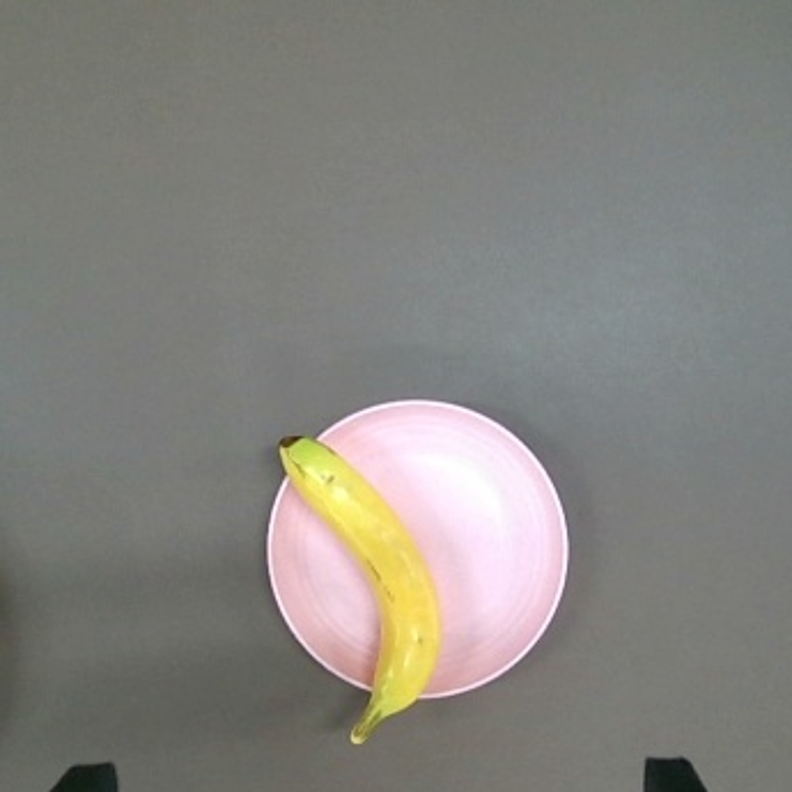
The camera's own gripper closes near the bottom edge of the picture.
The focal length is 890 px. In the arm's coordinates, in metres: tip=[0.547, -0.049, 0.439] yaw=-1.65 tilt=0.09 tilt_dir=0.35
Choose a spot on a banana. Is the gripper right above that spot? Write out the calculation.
Banana: at (340, 497)
Going straight down, the gripper lands at: (444, 518)
Error right in the image: about -0.063 m
Error up in the image: about 0.019 m
Image right, in the arm's axes = (cos(yaw), sin(yaw)) = (cos(-1.65), sin(-1.65)) = (-0.079, -0.997)
Image up, in the arm's axes = (-sin(yaw), cos(yaw)) = (0.997, -0.079)
Move = error right * image right + error up * image up = -0.063 * (-0.079, -0.997) + 0.019 * (0.997, -0.079) = (0.024, 0.061) m
Target = tip + move = (0.547, -0.049) + (0.024, 0.061) = (0.571, 0.012) m
Length of the move = sqrt(0.024^2 + 0.061^2) = 0.066 m
Lined up (within 0.02 m)? 0.066 >= 0.02, so no
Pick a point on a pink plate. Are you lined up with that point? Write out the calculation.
Pink plate: at (478, 506)
Going straight down, the gripper lands at: (444, 518)
Error right in the image: about 0.023 m
Error up in the image: about 0.009 m
Image right, in the arm's axes = (cos(yaw), sin(yaw)) = (cos(-1.65), sin(-1.65)) = (-0.079, -0.997)
Image up, in the arm's axes = (-sin(yaw), cos(yaw)) = (0.997, -0.079)
Move = error right * image right + error up * image up = 0.023 * (-0.079, -0.997) + 0.009 * (0.997, -0.079) = (0.007, -0.024) m
Target = tip + move = (0.547, -0.049) + (0.007, -0.024) = (0.554, -0.073) m
Length of the move = sqrt(0.007^2 + (-0.024)^2) = 0.025 m
Lined up (within 0.02 m)? 0.025 >= 0.02, so no
